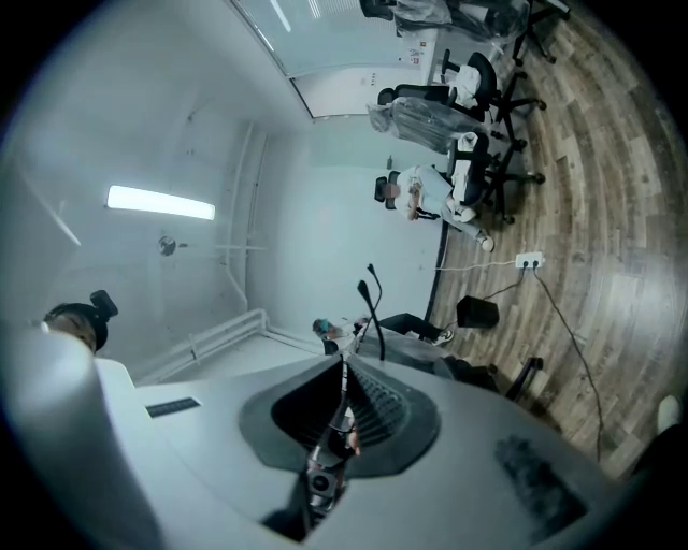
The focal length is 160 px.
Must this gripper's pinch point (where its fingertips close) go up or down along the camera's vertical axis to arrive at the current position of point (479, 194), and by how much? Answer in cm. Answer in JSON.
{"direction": "up", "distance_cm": 60.9}

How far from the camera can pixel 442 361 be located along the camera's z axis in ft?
1.955

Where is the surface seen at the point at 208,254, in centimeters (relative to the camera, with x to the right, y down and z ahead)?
(-219.9, -34.9, 211.4)

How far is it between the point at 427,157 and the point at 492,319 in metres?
2.444

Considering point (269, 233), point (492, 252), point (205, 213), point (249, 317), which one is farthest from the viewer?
point (269, 233)

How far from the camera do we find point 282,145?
2453 millimetres

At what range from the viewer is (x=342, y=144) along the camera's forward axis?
2.259m

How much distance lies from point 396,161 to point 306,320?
3.040 meters

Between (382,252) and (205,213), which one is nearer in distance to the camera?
(205,213)

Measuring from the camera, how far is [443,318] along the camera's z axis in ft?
6.358

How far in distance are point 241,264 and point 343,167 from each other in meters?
2.500

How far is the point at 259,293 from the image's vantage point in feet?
9.584

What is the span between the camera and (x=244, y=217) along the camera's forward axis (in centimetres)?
255.0

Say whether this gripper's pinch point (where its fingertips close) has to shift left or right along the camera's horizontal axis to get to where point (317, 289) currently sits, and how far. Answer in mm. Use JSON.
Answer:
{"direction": "left", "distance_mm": 475}

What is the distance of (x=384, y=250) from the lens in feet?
7.971

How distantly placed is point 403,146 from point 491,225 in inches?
73.73

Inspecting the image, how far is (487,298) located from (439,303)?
1054mm

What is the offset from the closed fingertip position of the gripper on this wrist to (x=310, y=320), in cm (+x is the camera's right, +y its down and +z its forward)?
(-63.6, 74.3, 268.5)

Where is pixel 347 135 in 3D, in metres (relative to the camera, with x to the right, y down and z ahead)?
(0.023, -2.335, 2.209)

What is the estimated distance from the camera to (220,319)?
2.383 meters

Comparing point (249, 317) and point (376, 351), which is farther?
point (249, 317)

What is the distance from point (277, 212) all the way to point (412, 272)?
2485 millimetres

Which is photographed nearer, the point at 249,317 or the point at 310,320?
the point at 249,317

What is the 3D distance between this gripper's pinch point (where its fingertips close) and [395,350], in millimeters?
883

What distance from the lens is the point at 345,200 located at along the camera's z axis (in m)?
2.429

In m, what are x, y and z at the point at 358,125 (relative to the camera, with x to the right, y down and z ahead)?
(0.203, -2.525, 2.132)

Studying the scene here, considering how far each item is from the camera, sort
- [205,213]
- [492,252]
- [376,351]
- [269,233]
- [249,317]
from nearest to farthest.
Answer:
1. [376,351]
2. [492,252]
3. [205,213]
4. [249,317]
5. [269,233]
